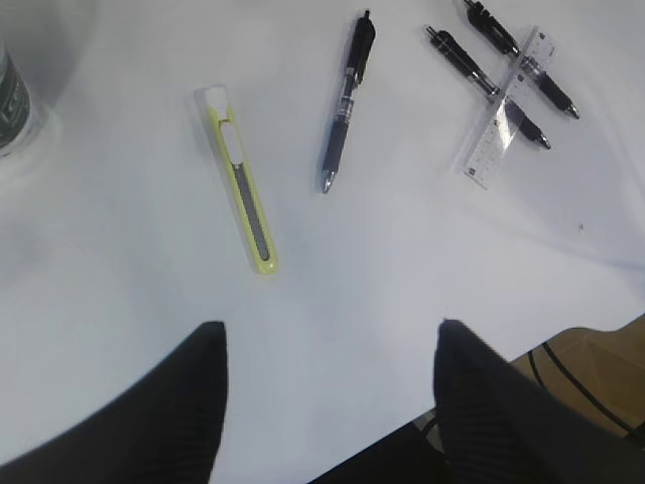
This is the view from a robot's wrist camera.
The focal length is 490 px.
need distance the point at (625,64) to the point at (155,322)
(Unit: cm) A rough figure will do. Write numbers in words. Answer: Forty-eight centimetres
depth check: the point at (625,64) beyond the point at (31,391)? Answer: Yes
Work out how far the point at (600,349) is from the camera's viewpoint. (Unit: cm) A rough figure will do. Write numbers in words. Answer: One hundred thirty-two centimetres
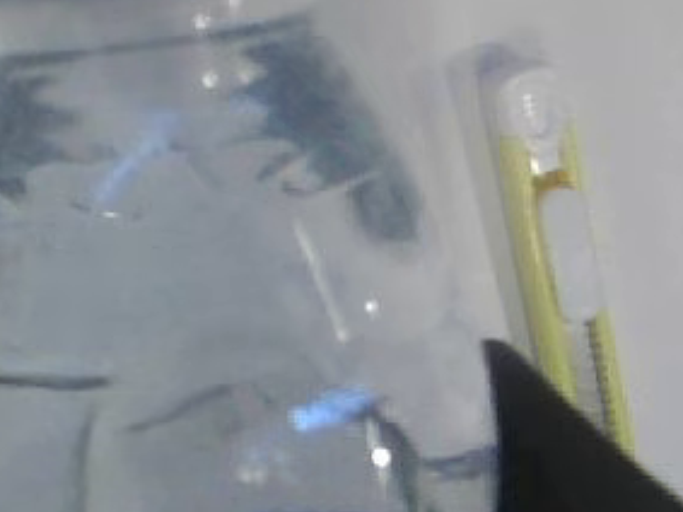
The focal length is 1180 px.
need distance the point at (389,100) to the point at (476,126)
(Unit: cm) A rough figure will do. Write numbers in words. Answer: Two centimetres
Work out how far the point at (573,78) is from the camera's viewpoint. (Unit: cm) A rough figure will do. Write numbers in words. Answer: Twenty-five centimetres
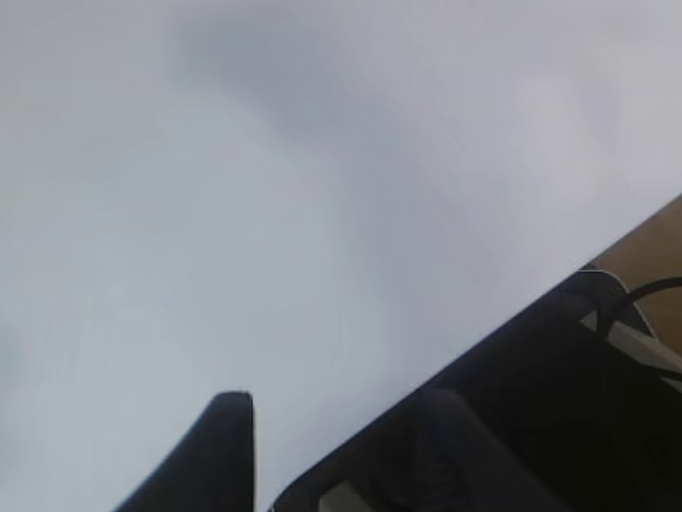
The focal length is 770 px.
need distance the point at (181,328) to the point at (33,511)
(Unit: cm) A rough figure will do. Write numbers in words. Answer: Nine centimetres
Work out how far the point at (69,414) is from the camera's viewpoint. (Unit: cm) A rough figure will do. Write numbers in words. Answer: Thirty centimetres
